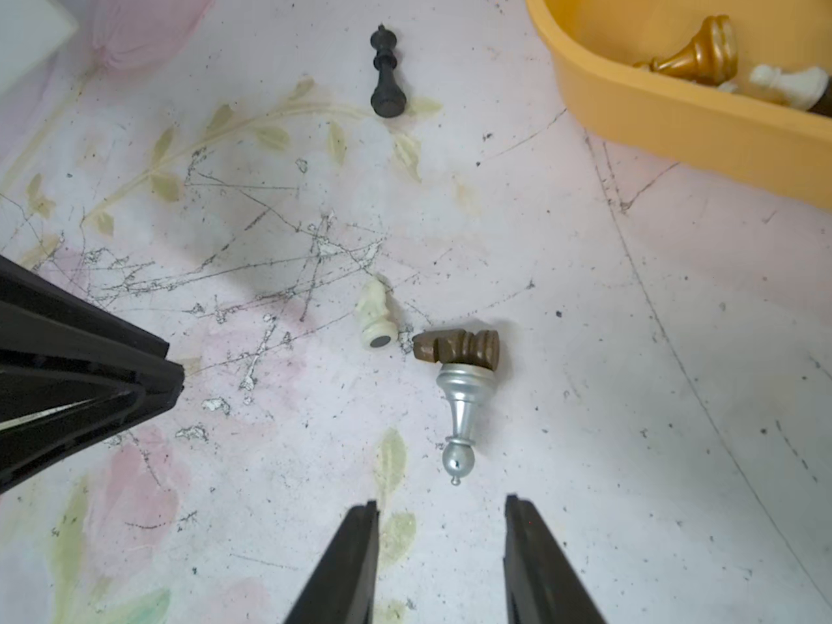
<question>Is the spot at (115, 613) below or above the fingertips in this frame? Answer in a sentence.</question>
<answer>The spot at (115, 613) appears below the fingertips in the frame.</answer>
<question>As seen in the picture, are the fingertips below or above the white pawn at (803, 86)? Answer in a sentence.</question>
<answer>In the picture, the fingertips are below the white pawn at (803, 86).</answer>
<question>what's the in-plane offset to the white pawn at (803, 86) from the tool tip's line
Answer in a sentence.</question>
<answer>To aim the arm at the white pawn at (803, 86), jog it 13.8 cm right and 7.4 cm up.</answer>
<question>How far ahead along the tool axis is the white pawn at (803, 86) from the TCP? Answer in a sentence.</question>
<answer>The axial distance from the jaws to the white pawn at (803, 86) is 11.6 cm.</answer>
